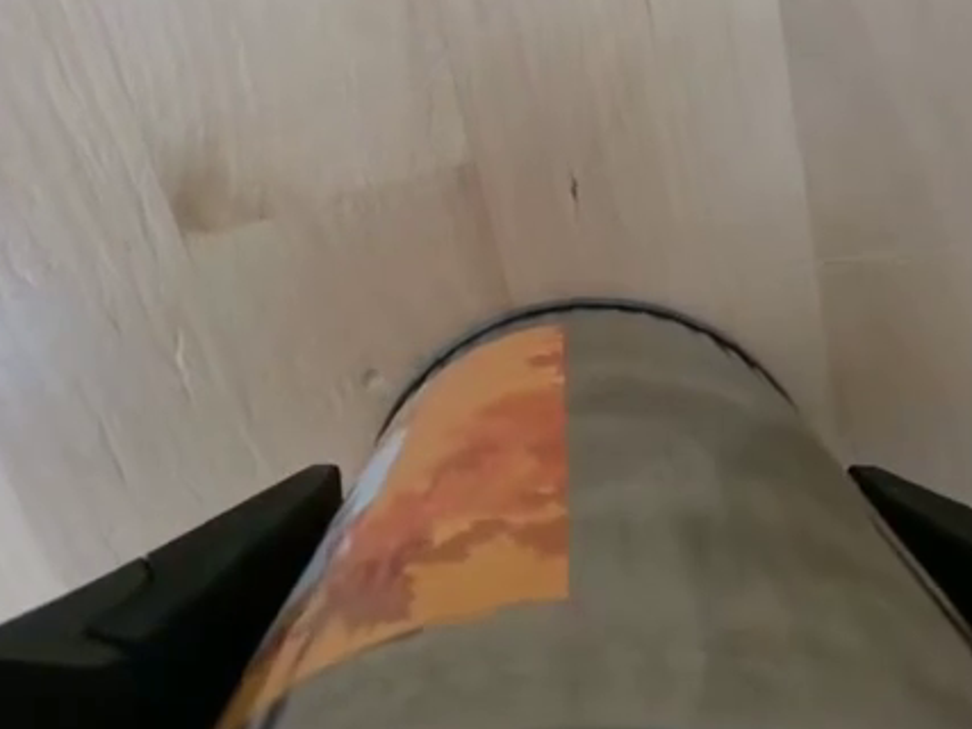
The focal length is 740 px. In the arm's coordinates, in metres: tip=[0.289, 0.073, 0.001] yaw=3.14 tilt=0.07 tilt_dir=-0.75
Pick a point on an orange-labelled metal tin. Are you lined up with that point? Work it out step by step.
Orange-labelled metal tin: pixel (579, 563)
Going straight down, the gripper lands at: (597, 451)
Error right in the image ≈ -0.004 m
Error up in the image ≈ 0.017 m (as if seen from straight overhead; perspective puts the point's pixel below the landing spot)
Image right, in the arm's axes = (cos(yaw), sin(yaw)) = (cos(3.14), sin(3.14)) = (-1.000, 0.002)
Image up, in the arm's axes = (-sin(yaw), cos(yaw)) = (-0.002, -1.000)
Move = error right · image right + error up · image up = -0.004 · (-1.000, 0.002) + 0.017 · (-0.002, -1.000) = (0.004, -0.017) m
New position = tip + move = (0.289, 0.073) + (0.004, -0.017) = (0.293, 0.056) m
Distance to move = √(0.004² + (-0.017)²) = 0.017 m
Lined up (within 0.02 m)? 0.017 < 0.02, so yes
